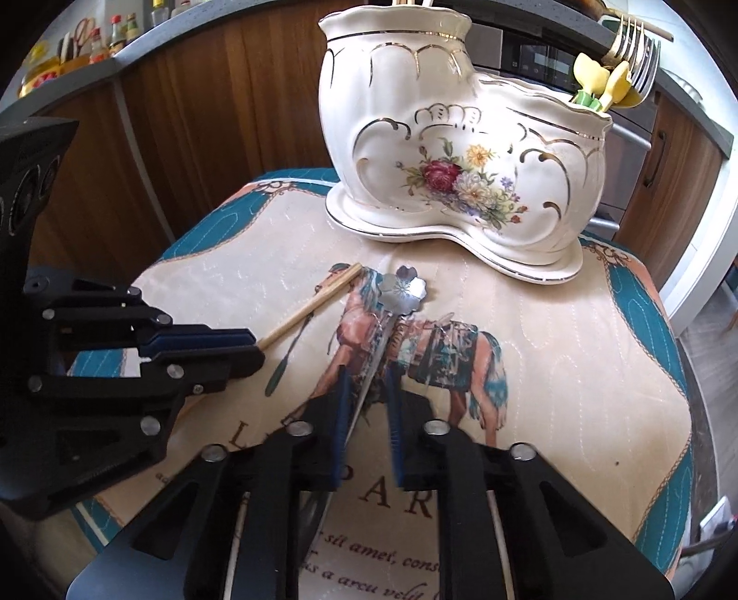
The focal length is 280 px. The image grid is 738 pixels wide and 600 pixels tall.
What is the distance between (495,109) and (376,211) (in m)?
0.094

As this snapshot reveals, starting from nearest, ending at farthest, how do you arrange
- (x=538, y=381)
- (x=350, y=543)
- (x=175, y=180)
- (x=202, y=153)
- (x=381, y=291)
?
(x=350, y=543)
(x=538, y=381)
(x=381, y=291)
(x=202, y=153)
(x=175, y=180)

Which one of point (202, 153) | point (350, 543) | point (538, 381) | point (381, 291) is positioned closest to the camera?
point (350, 543)

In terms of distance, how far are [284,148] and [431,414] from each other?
467 millimetres

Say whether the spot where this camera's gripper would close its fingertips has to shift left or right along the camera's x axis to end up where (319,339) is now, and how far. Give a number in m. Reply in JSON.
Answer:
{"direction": "left", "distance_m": 0.027}

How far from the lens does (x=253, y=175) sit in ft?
1.457

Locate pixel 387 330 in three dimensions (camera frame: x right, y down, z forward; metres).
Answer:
(0.010, 0.013, 0.147)

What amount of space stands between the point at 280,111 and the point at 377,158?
13.97 inches

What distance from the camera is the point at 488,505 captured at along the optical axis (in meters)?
0.048

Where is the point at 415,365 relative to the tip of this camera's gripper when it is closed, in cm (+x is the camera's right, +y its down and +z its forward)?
(2.1, -0.7, 0.4)

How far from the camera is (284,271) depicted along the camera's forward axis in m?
0.179

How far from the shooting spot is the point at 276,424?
4.50 inches

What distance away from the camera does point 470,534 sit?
41 mm

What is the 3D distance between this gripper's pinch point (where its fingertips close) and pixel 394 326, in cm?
3.4

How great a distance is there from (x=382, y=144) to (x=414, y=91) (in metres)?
0.032

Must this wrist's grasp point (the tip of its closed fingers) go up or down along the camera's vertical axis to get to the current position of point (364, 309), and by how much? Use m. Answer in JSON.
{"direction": "up", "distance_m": 0.034}

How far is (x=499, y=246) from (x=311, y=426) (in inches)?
5.24

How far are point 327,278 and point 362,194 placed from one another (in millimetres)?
55

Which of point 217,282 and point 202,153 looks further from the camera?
point 202,153

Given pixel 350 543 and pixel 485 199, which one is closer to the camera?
pixel 350 543

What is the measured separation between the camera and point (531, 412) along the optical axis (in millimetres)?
110

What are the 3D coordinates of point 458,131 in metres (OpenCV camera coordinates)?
(0.042, -0.082, 0.112)

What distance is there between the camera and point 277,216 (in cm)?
21.7

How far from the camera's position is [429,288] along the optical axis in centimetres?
16.4

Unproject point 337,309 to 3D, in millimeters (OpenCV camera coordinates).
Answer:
(-18, 2, 157)

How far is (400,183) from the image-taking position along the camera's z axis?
0.142 m

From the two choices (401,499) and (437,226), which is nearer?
(401,499)
